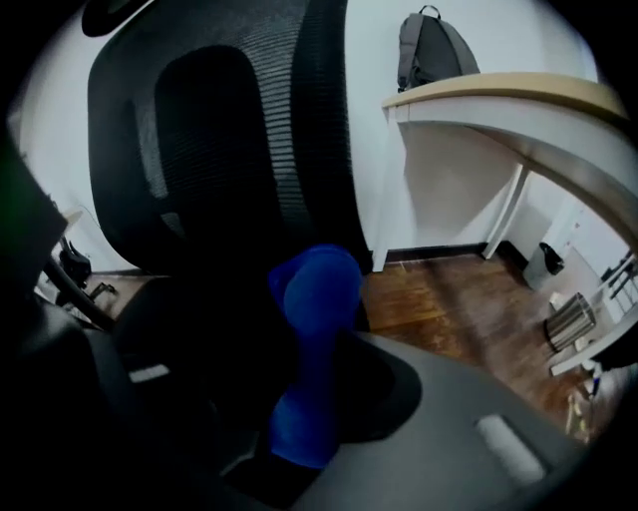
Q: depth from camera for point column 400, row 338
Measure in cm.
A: 41.2
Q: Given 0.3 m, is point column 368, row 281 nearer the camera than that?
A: No
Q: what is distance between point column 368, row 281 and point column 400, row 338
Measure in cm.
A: 24.9
